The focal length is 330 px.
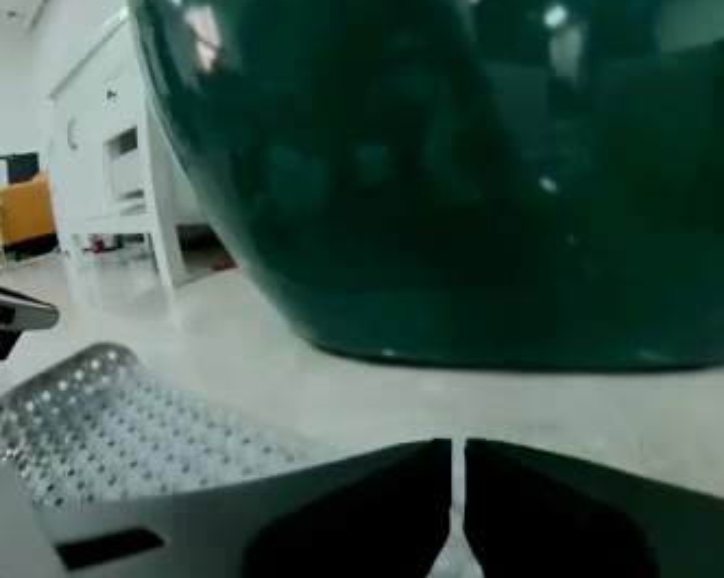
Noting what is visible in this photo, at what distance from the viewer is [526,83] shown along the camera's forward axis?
0.188 m

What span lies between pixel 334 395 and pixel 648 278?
1.173ft

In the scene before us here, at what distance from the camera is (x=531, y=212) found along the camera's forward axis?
24.5cm

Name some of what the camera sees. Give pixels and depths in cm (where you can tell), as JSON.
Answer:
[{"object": "mat", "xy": [114, 419]}, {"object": "bathtub", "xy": [496, 103], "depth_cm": 20.6}]

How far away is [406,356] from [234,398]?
0.213 m

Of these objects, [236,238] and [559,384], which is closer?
[559,384]

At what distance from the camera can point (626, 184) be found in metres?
0.198

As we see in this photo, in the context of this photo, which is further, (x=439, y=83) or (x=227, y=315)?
(x=227, y=315)

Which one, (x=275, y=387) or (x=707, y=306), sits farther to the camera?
(x=275, y=387)

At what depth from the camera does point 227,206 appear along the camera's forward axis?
38.4cm

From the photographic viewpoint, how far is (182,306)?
736 mm

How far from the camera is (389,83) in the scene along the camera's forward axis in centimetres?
22.7

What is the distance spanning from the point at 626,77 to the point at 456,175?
15.3cm

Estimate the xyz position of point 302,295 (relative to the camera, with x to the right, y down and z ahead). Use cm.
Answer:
(-7.4, 0.8, 41.9)

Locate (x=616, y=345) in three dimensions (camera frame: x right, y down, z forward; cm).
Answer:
(27.0, 6.7, 28.5)

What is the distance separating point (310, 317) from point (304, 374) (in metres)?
0.073

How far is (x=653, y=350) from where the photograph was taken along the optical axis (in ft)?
0.891

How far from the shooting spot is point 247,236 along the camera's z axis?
40.0 cm
